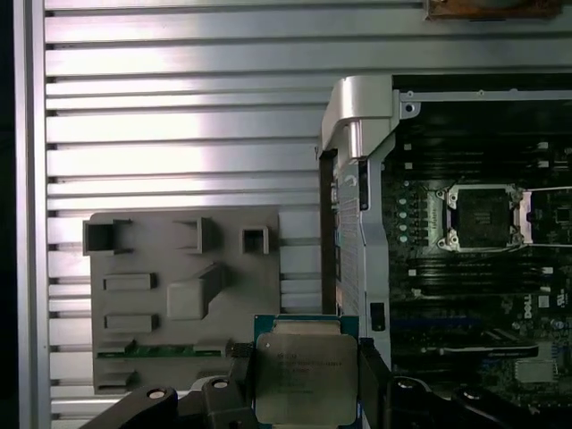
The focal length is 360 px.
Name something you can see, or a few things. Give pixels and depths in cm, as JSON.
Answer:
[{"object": "cpu", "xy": [306, 385], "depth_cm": 14.8}]

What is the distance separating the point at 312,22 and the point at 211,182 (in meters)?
0.225

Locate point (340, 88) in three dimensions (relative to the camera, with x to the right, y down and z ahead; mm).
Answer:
(41, -93, 254)

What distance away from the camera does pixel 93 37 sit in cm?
42.0

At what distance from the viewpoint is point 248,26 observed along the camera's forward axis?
42.0 cm

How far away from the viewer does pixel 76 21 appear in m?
0.421

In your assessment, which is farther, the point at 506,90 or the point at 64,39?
the point at 64,39

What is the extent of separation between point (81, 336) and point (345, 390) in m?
0.382

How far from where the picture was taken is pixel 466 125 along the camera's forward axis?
13.40 inches

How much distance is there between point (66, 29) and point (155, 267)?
1.005 feet

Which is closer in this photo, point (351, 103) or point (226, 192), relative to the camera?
point (351, 103)

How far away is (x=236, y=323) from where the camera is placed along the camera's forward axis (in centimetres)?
40.7

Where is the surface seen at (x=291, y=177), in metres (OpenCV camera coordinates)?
(0.009, -0.048, 0.417)

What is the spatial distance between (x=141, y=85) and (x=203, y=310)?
29.3cm

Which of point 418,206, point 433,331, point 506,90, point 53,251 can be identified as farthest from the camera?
point 53,251

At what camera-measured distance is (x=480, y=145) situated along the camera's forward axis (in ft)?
1.285

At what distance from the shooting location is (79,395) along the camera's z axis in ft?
1.354

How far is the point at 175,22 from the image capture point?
420mm
